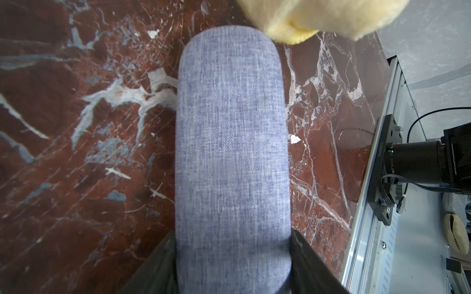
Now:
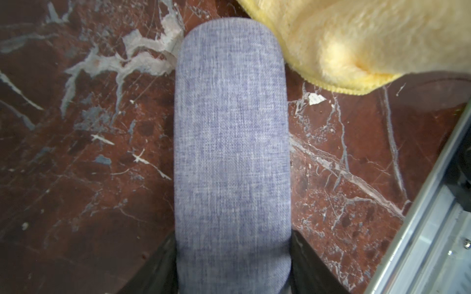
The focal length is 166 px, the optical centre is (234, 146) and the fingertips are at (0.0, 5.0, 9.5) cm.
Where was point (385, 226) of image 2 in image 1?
[341, 239]
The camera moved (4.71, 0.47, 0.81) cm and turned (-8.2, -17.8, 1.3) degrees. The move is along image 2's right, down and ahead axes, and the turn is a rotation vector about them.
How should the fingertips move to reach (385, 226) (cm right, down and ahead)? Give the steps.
Match in image 1: (341, 239)
Lens distortion: small
With the camera's turn undone = (341, 239) rotated by (8.2, 17.8, -1.3) degrees = (424, 229)
Disparity in x = 424 - 385 = 39 px
Pixels from centre = 424 - 234 = 190 px
Depth = (focal length * move right - pixels from centre * move ahead) / disparity = (166 * 4.71 - 190 * 0.81) / 39 = (781.86 - 153.9) / 39 = 627.96 / 39 = 16.1 cm
Right of the camera: about 14.7 cm
Down from the camera: about 7.3 cm
From the fingertips = (right, down, depth) - fingertips = (14.7, 7.3, 16.1) - (0.0, 5.0, 9.5) = (14.7, 2.3, 6.6) cm
Between the fingers? no
